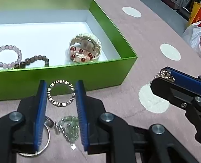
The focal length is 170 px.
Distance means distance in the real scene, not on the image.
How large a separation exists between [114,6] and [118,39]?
282 millimetres

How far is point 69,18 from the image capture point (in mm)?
384

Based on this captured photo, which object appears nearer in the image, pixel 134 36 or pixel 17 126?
pixel 17 126

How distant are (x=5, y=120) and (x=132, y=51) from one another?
0.765 feet

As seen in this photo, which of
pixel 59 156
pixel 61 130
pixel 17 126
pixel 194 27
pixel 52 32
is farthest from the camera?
pixel 194 27

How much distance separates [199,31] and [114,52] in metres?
0.903

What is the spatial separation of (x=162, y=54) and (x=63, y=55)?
260 mm

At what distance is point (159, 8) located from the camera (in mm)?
1821

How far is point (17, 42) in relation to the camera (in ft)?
0.995

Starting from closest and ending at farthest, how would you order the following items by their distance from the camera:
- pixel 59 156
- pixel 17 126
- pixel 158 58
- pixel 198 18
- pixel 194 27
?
1. pixel 17 126
2. pixel 59 156
3. pixel 158 58
4. pixel 194 27
5. pixel 198 18

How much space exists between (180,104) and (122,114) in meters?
0.151

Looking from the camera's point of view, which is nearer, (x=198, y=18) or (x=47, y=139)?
(x=47, y=139)

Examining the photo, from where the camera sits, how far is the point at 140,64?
37.6 cm

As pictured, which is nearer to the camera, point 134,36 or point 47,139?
point 47,139

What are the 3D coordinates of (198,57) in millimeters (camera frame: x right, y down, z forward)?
(322, -57, 483)

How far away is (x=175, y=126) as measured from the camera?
0.973ft

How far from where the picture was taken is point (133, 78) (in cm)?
34.1

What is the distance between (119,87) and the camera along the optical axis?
0.316 metres

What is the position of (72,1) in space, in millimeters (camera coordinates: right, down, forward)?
(-59, -180, 349)

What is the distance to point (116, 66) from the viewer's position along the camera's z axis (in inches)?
10.19

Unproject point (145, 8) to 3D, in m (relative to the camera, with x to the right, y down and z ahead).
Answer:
(0.184, -0.263, 0.591)

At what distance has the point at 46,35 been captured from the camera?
341 mm

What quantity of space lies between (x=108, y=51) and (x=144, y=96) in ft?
0.378
